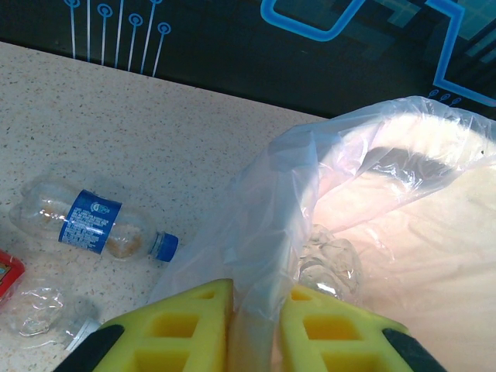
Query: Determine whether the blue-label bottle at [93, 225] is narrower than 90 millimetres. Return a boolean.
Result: True
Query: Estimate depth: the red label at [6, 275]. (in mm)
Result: 248
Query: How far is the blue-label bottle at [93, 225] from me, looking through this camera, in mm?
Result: 291
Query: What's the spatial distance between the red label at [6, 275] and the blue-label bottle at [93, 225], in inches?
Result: 3.0
